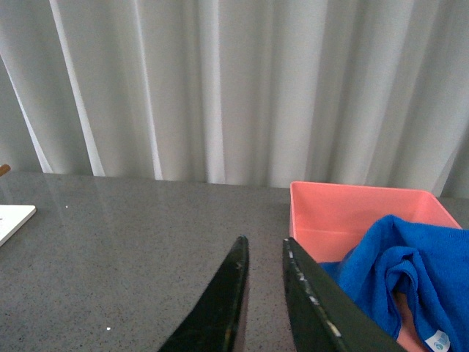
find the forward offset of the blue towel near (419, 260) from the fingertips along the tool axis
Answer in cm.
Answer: 21.1
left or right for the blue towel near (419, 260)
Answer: right
